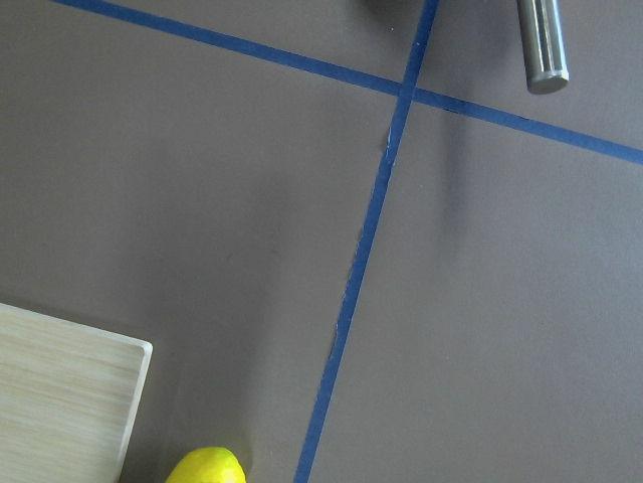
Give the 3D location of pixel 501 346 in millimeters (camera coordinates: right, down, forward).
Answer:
(132, 79, 343)

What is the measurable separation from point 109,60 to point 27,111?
0.228 feet

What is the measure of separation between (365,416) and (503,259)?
0.15m

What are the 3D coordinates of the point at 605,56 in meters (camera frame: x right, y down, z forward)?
(0.212, -0.138, 0.348)

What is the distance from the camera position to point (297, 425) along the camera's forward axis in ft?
1.11

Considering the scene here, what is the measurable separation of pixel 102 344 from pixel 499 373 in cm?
28.6

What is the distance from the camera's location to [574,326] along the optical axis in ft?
1.13

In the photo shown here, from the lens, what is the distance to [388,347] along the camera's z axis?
34.1 cm

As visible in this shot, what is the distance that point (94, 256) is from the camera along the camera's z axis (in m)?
0.34

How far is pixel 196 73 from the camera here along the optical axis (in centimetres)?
34.1

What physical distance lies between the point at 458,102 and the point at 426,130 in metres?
0.03

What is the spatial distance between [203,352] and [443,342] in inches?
6.92

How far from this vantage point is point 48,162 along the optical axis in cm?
33.7

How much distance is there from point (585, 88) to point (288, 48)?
22.3cm

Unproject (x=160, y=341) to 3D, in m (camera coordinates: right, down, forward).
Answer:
(-0.118, 0.074, 0.337)

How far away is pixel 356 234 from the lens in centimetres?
34.2

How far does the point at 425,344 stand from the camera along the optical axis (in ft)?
1.12

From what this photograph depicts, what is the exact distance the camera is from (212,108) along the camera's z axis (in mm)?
340
